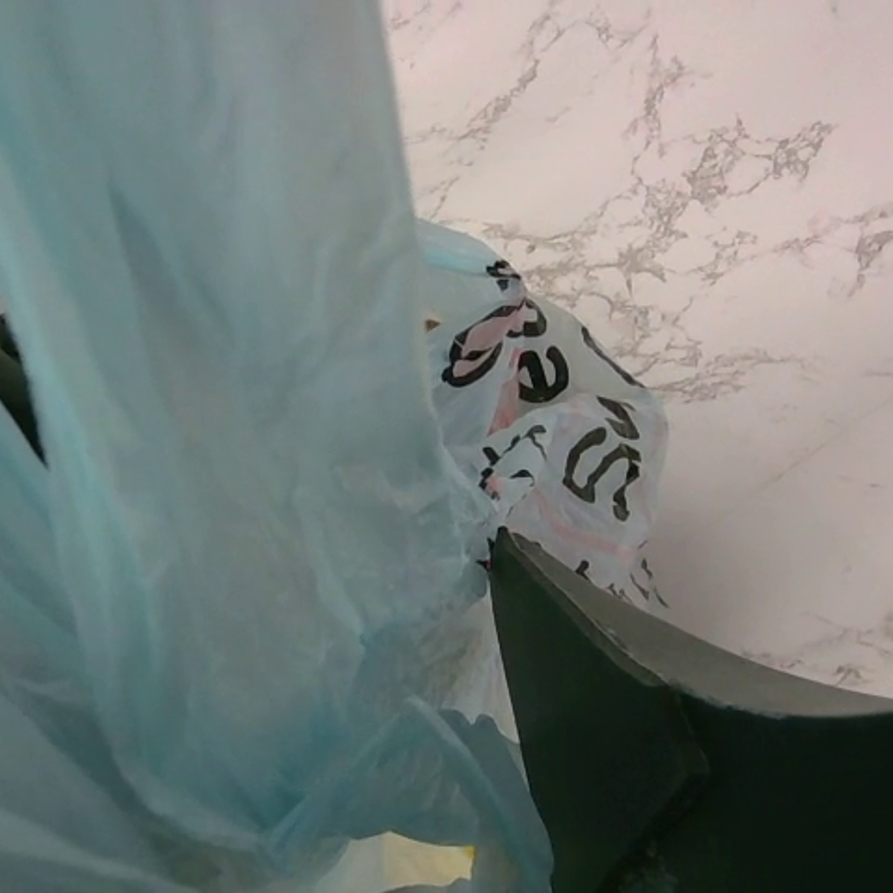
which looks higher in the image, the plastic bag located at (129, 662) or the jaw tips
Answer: The jaw tips
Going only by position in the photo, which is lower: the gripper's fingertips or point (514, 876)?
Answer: Point (514, 876)
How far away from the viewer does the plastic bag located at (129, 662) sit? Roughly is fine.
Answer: 4in
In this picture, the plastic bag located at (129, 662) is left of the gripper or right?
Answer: Left
